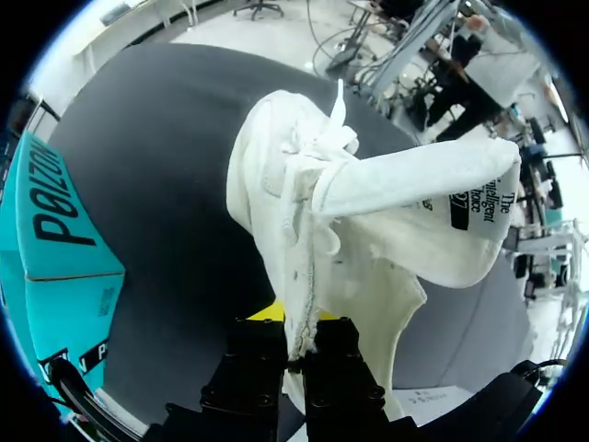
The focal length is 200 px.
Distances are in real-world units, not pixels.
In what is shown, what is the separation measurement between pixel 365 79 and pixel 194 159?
3.505 feet

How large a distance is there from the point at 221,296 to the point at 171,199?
128 mm

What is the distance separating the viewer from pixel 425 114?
774mm

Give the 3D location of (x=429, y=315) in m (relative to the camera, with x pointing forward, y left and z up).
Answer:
(0.228, -0.209, -0.139)

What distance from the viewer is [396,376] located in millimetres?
205

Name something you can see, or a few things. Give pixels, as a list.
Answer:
- tongue (414, 176)

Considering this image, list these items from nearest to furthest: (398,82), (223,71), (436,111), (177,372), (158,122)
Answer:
(177,372)
(158,122)
(223,71)
(398,82)
(436,111)

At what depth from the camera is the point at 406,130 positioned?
833 millimetres

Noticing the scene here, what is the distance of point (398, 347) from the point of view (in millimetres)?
212

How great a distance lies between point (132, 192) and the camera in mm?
187

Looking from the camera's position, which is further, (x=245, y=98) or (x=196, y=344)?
(x=245, y=98)

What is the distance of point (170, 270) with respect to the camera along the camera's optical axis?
0.606 ft

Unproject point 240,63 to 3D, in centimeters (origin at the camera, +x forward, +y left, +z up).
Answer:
(24.0, 9.6, 28.3)

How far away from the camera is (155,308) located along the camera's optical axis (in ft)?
0.570

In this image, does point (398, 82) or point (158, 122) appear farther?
point (398, 82)

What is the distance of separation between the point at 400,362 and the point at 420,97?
1264 mm

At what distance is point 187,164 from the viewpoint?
20.4 cm

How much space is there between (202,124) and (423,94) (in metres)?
1.273
